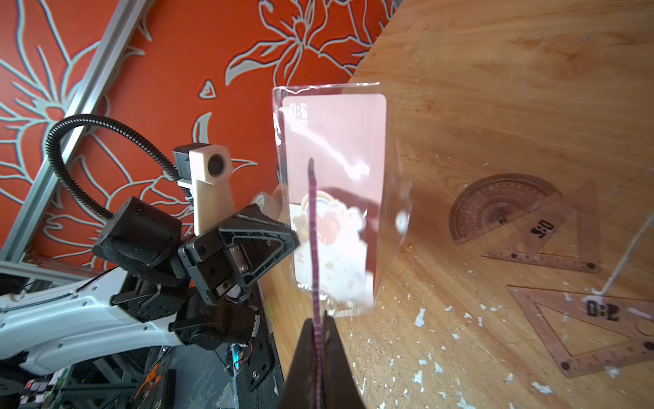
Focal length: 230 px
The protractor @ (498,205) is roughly 5.3 cm across.
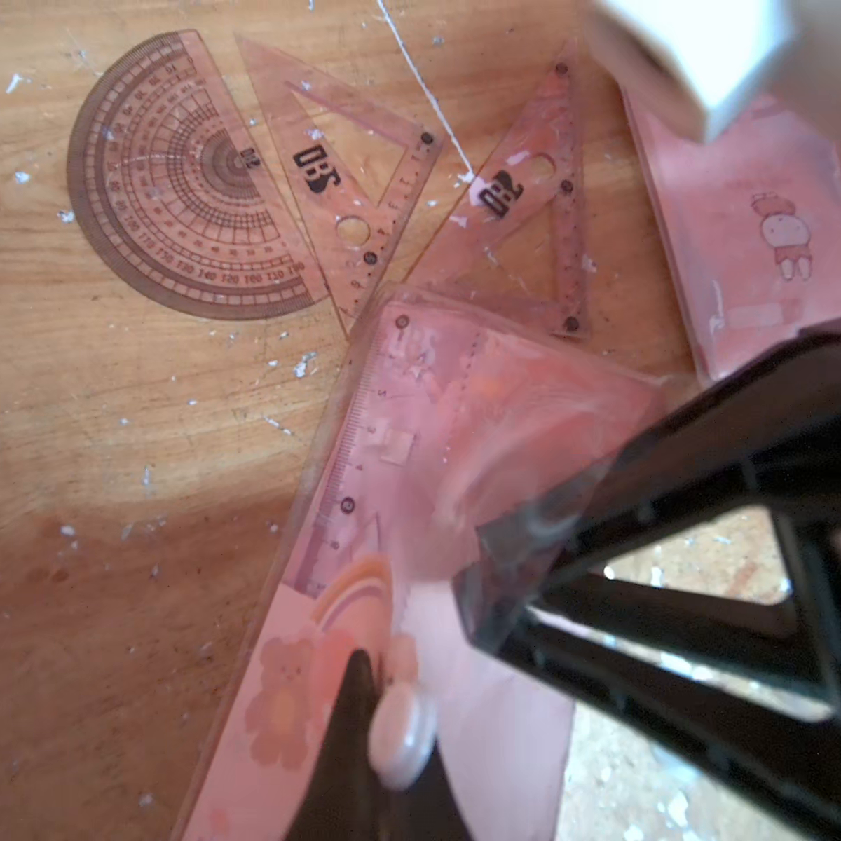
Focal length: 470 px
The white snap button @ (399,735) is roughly 1.0 cm across.
